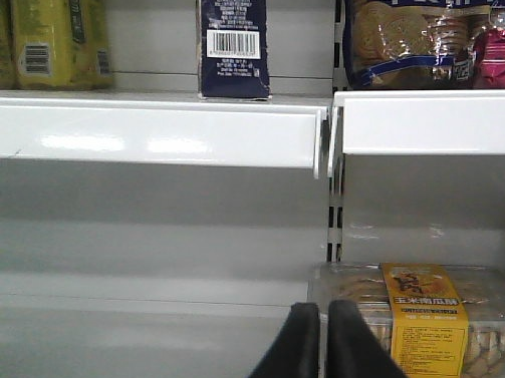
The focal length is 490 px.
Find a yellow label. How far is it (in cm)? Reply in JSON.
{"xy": [429, 313], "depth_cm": 48.5}
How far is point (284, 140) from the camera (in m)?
0.255
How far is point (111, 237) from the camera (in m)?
0.650
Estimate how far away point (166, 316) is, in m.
0.661
